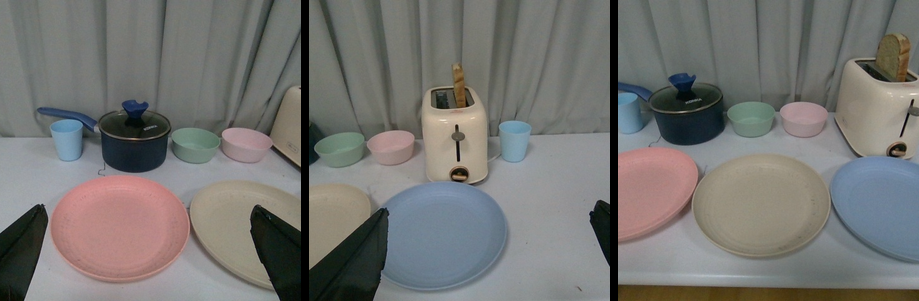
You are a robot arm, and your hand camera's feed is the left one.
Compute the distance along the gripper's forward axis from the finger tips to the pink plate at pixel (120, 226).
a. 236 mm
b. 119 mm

a

